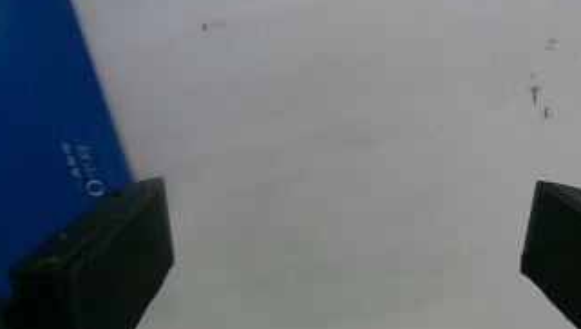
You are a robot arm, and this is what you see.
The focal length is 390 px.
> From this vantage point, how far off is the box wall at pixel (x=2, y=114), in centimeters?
12.8 centimeters
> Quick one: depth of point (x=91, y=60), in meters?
0.181 meters
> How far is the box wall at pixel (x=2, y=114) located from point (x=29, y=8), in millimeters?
48 millimeters
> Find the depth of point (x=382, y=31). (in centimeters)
16.5 centimeters
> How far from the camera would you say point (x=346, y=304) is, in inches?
7.5 inches
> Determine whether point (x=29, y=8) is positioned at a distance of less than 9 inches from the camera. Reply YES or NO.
YES
